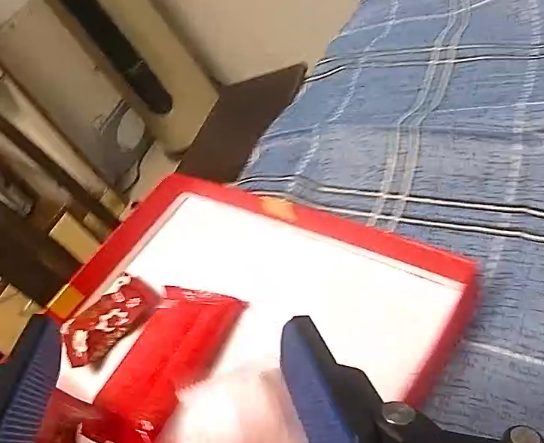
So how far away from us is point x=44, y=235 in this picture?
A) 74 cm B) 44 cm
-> A)
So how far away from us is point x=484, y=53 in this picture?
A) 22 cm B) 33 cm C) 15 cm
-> B)
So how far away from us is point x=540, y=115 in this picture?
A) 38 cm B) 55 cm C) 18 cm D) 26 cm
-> D)
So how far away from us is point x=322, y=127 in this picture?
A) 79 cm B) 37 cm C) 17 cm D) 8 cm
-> B)
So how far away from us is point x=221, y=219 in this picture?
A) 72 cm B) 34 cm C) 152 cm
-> B)
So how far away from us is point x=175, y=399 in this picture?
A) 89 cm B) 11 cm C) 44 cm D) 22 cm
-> D)
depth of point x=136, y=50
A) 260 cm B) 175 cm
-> B)
